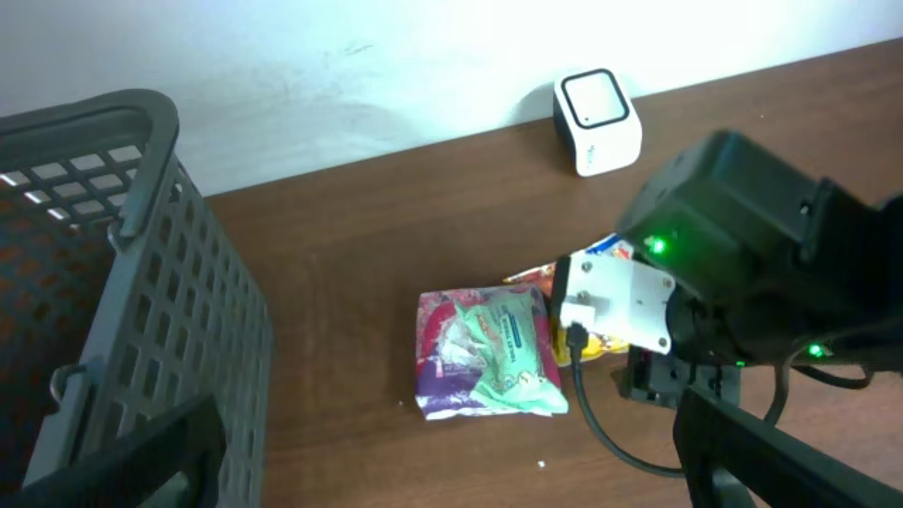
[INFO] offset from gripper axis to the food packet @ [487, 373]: 3.1 centimeters to the right / 19.8 centimeters down
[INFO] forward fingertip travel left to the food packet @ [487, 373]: 24.5 centimeters
